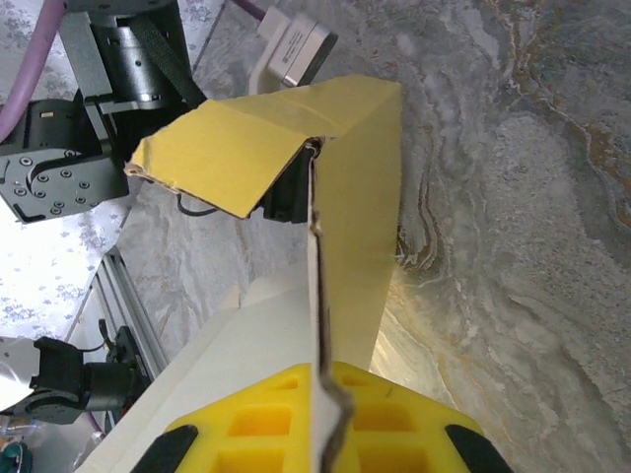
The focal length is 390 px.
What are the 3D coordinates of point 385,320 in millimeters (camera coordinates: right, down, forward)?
(54, 65, 300)

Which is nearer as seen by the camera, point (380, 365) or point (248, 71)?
point (380, 365)

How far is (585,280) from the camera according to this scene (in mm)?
219

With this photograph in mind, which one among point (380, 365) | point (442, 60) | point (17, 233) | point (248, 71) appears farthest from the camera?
point (17, 233)

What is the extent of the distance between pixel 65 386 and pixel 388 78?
494 mm

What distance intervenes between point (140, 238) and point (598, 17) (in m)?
0.653

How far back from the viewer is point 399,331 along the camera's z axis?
289 mm

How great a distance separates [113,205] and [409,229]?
2.070 feet

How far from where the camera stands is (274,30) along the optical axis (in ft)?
0.792

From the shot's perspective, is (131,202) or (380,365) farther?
(131,202)

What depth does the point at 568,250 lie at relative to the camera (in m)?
0.228

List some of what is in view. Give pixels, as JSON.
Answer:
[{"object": "box panel", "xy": [360, 197]}]

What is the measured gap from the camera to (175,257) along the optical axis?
556mm

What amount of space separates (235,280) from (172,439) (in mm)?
391

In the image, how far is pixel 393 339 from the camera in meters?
0.291

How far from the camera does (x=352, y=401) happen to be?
0.072 metres

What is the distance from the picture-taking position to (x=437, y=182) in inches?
11.75

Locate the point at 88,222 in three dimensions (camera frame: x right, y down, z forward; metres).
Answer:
(-0.428, -0.028, 0.716)
